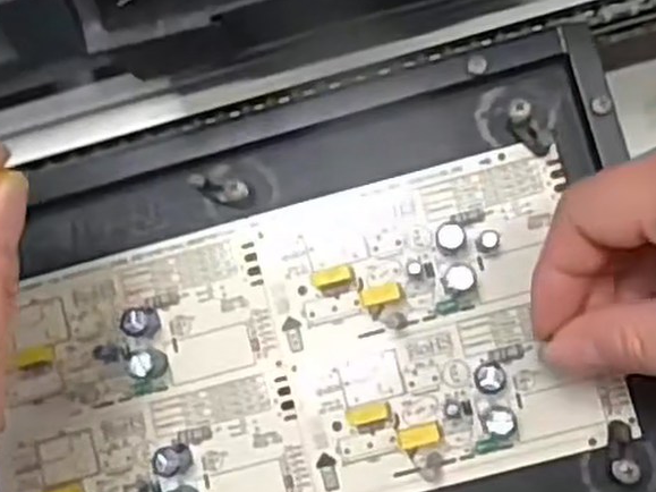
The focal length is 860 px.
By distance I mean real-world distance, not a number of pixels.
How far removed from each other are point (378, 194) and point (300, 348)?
60 millimetres

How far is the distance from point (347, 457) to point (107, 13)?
0.522ft

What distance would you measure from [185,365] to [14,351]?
0.201ft

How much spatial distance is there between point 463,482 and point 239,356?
8.7cm

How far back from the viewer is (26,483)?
300 mm

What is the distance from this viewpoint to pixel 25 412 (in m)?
0.30

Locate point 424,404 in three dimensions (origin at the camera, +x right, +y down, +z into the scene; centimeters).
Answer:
(3.2, 5.3, 28.9)

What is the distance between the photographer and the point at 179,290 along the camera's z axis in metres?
0.30

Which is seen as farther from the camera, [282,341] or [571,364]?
[282,341]

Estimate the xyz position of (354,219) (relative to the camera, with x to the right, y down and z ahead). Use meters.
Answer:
(0.009, -0.009, 0.300)

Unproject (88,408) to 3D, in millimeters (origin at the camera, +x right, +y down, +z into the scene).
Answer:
(-83, 57, 301)

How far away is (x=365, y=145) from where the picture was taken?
0.30 metres

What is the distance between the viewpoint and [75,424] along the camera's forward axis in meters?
0.30

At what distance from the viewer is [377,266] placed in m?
0.30

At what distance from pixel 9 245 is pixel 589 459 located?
7.52 inches

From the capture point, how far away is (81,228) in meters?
0.31

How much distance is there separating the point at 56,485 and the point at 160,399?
46 mm

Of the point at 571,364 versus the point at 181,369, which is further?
the point at 181,369

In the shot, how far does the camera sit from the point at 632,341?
0.752ft

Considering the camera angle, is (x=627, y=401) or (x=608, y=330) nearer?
(x=608, y=330)

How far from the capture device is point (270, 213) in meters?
0.30
